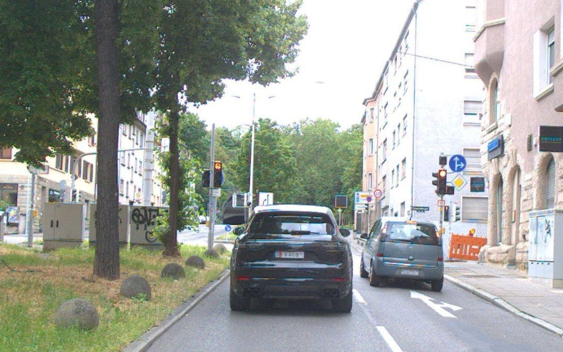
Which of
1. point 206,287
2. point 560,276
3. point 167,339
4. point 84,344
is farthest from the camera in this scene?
point 560,276

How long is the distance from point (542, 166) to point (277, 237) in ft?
42.8

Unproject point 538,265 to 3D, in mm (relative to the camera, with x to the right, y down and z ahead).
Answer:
(6454, 2131, 20904)

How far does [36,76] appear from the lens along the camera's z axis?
15.1 m

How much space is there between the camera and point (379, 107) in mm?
73903

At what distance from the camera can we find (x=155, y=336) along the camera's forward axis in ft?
33.0

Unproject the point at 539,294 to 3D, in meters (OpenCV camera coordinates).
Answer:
(5.59, 2.43, 17.99)

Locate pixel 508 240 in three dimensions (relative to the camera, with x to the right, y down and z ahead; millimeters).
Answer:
(7316, 1979, 26952)

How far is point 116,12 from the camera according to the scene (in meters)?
15.2

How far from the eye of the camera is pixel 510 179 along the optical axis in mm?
27089

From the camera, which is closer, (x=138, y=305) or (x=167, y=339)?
(x=167, y=339)

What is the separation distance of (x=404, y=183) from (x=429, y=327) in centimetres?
4199

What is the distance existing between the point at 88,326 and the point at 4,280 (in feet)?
15.5

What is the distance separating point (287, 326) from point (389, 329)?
144cm

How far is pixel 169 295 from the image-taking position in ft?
45.8

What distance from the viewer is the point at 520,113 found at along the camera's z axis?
84.9ft

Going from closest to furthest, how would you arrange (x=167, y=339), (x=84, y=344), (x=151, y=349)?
(x=84, y=344)
(x=151, y=349)
(x=167, y=339)

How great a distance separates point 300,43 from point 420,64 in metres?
28.4

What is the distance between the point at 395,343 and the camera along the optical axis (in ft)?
33.7

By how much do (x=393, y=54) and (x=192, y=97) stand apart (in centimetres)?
4337

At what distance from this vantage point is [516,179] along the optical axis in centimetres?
2695

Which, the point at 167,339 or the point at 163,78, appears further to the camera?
the point at 163,78

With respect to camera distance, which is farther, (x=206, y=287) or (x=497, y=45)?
(x=497, y=45)
